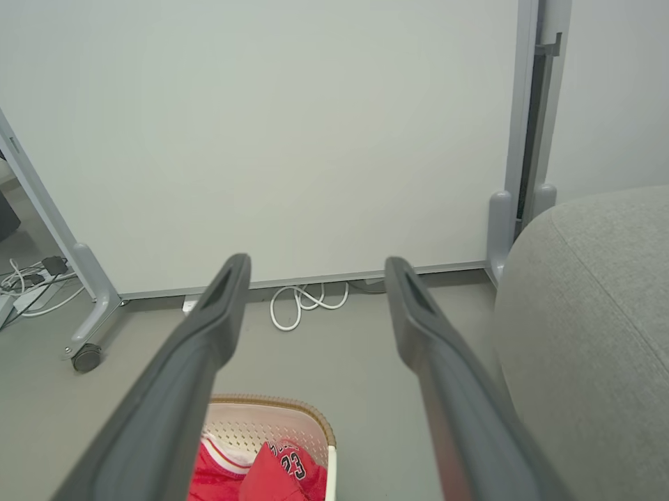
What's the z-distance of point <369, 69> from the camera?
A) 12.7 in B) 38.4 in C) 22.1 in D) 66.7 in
C

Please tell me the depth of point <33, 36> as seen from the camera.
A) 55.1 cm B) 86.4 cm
A

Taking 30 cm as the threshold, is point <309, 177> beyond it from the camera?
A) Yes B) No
A

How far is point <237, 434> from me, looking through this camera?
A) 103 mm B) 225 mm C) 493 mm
C

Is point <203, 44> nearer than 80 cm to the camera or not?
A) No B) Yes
B

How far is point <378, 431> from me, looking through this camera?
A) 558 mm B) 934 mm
A

